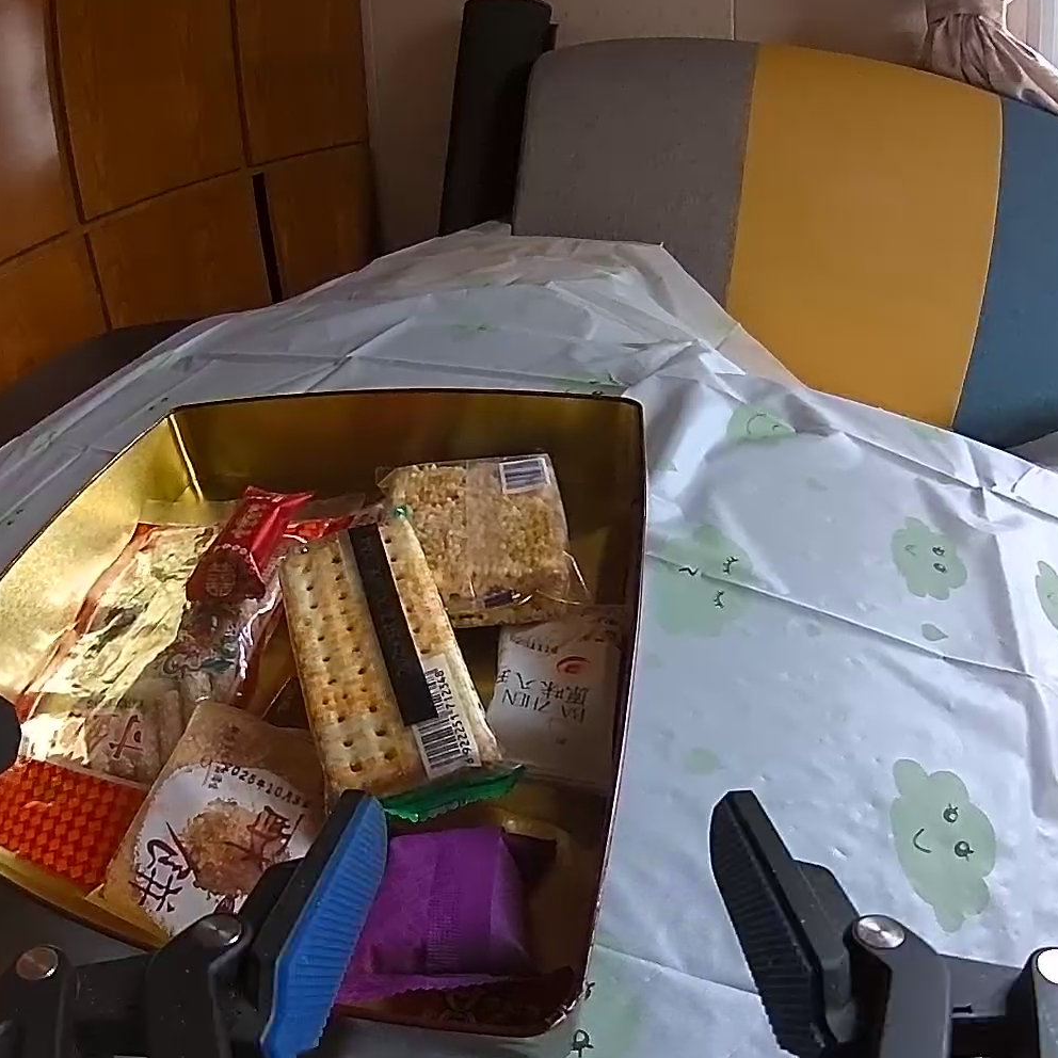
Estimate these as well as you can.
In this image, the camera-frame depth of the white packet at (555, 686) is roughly 20.9 centimeters.
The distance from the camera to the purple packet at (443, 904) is 14.3 centimeters.
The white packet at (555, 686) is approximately 3.9 centimeters in width.
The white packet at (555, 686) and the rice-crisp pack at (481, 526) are 7.5 centimeters apart.
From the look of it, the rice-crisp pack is 24.9 centimeters from the camera.
